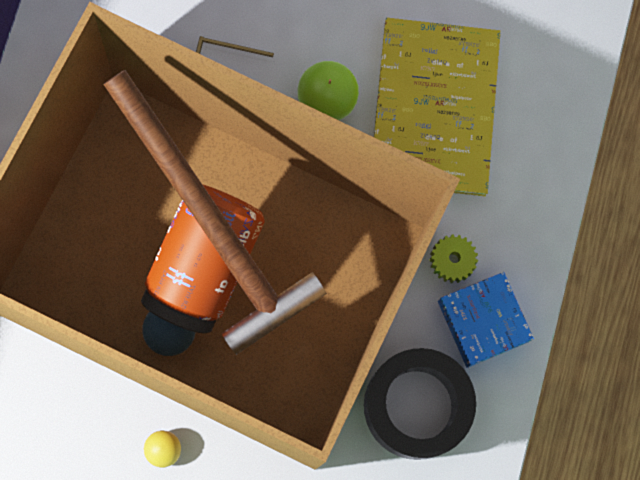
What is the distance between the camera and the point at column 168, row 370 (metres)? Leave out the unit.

1.52

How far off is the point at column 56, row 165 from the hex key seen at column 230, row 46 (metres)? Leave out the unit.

0.24

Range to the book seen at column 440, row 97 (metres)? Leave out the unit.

1.59

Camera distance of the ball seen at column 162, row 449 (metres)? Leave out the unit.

1.47

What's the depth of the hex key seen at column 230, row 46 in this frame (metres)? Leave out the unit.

1.60

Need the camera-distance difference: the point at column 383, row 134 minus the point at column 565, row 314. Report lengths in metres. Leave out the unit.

-0.65

